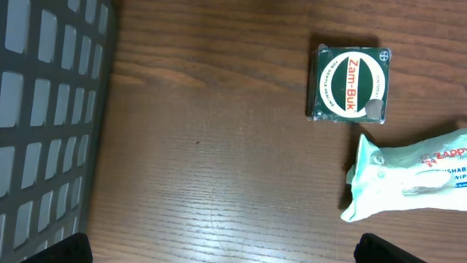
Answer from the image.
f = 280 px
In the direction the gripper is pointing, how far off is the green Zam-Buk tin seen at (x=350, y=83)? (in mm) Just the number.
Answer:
165
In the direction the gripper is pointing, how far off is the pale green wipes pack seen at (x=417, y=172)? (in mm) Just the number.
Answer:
125
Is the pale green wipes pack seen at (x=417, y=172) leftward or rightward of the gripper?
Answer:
right
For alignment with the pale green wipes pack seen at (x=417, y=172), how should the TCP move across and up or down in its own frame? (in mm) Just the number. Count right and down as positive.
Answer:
163, 42
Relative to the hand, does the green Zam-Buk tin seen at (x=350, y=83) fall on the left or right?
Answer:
right
